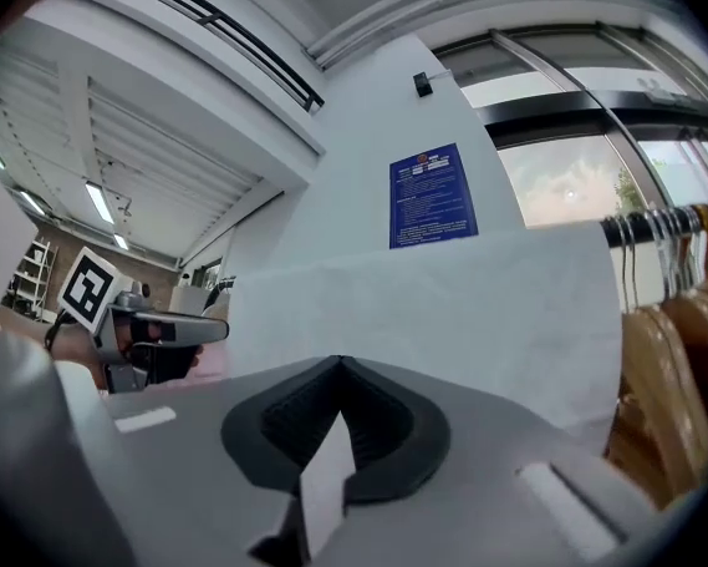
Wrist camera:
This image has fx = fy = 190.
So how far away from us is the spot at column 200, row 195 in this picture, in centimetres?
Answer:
roughly 162 cm
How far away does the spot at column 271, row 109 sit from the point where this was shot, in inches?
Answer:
roughly 33 in
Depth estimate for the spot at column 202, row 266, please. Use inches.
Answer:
roughly 144 in
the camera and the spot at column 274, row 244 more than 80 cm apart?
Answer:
yes
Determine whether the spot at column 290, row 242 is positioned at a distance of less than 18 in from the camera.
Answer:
no
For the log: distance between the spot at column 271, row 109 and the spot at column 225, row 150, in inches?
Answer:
roughly 15 in
